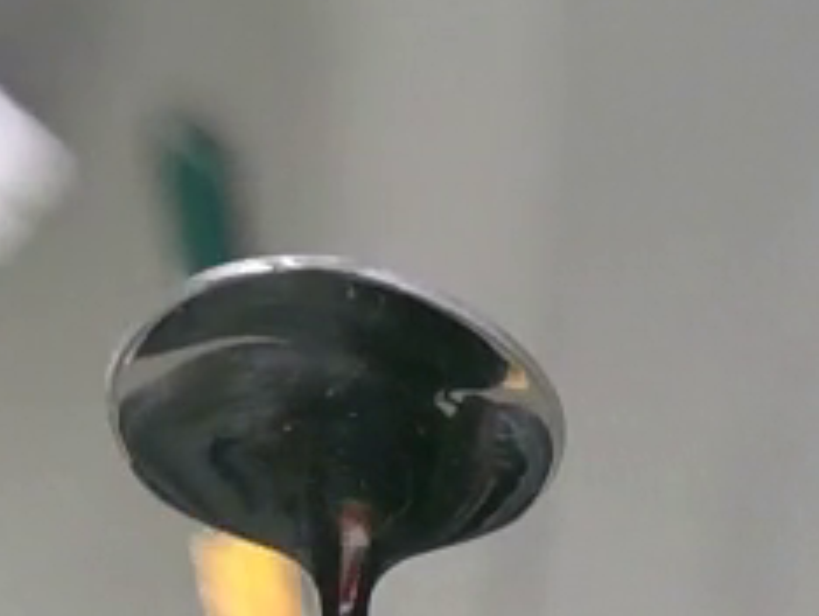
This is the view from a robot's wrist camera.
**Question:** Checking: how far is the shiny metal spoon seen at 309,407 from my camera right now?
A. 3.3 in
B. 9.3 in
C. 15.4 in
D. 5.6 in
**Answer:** D. 5.6 in

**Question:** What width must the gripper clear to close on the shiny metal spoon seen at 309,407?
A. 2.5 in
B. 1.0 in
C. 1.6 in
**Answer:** C. 1.6 in

